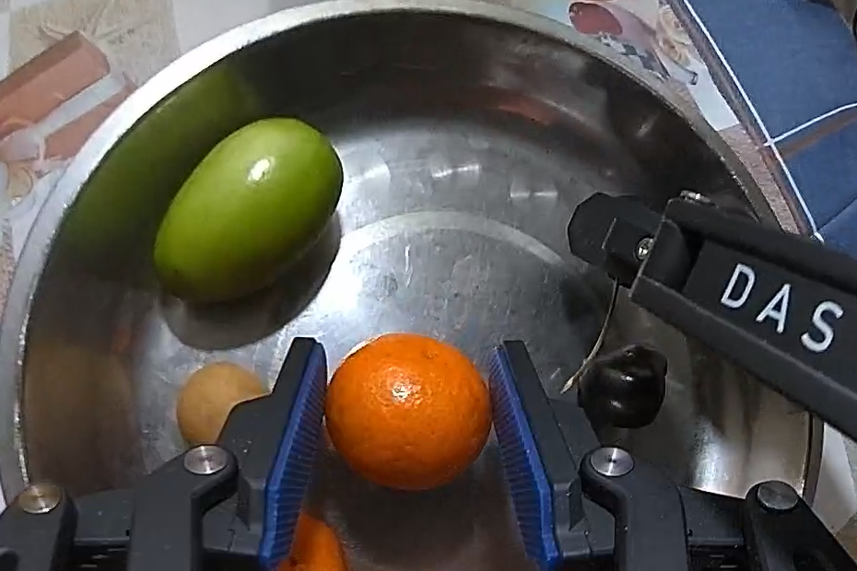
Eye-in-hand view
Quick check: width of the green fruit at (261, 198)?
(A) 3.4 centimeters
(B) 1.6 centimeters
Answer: (A) 3.4 centimeters
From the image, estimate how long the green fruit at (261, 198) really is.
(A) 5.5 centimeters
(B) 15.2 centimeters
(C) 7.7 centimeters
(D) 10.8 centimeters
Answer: (A) 5.5 centimeters
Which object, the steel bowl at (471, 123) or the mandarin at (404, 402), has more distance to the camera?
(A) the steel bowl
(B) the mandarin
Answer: (A) the steel bowl
